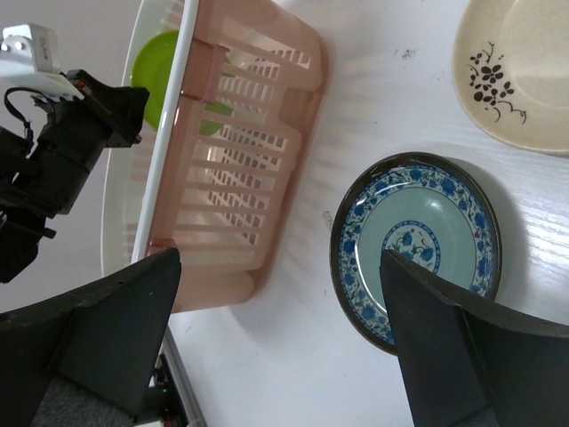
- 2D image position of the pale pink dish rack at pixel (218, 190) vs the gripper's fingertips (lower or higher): higher
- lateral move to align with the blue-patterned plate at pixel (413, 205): 99 mm right
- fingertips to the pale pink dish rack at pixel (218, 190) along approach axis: 154 mm
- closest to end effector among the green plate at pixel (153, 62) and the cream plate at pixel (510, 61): the cream plate
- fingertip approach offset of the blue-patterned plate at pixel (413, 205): 96 mm
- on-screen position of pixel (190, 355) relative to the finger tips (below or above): below
